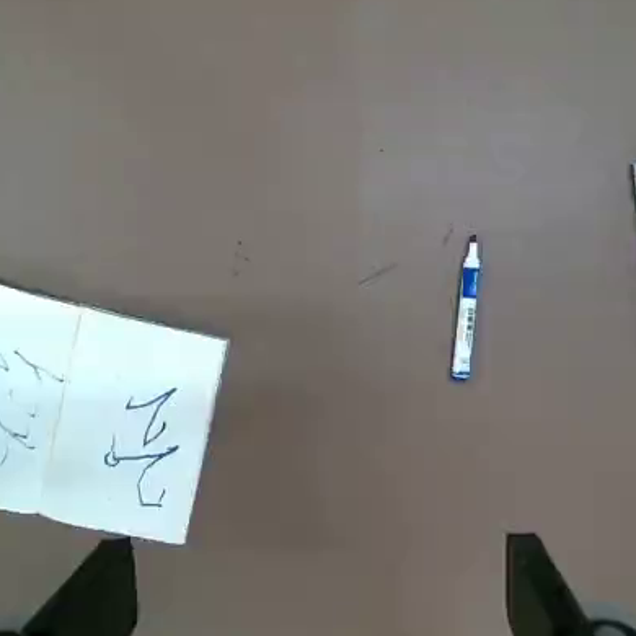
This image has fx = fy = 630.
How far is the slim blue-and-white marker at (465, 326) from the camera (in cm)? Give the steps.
Physical size ≈ 13.7 cm
Edges: (460, 380), (475, 234)
Apparent size = √((475 − 460)² + (380 − 234)²) = 147 px
Depth = focal length × physical size ÷ apparent size = 630 × 13.7 ÷ 147 = 58.7 cm
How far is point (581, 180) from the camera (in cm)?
57.9
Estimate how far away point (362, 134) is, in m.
0.574
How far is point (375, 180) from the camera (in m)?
0.580
